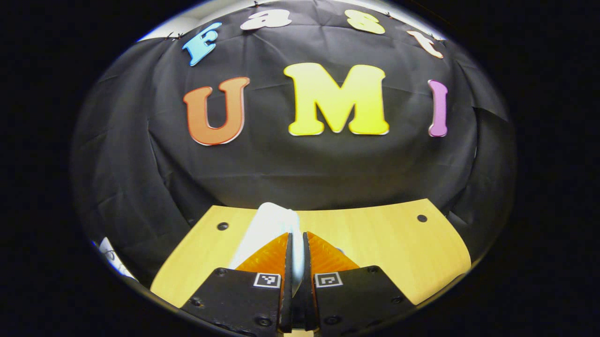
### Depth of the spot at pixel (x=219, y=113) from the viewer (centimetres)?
45.8 cm

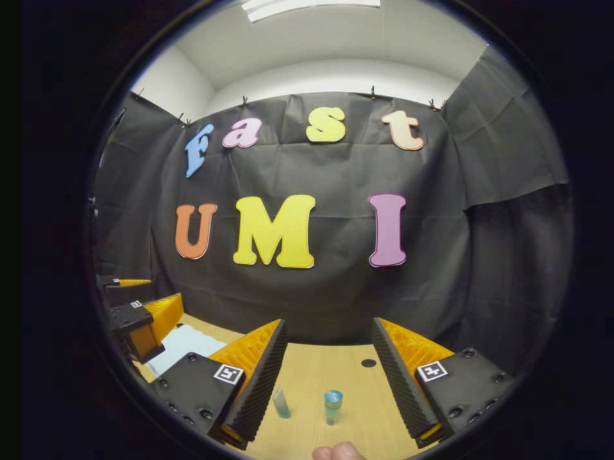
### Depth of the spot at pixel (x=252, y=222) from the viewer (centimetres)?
82.4 cm

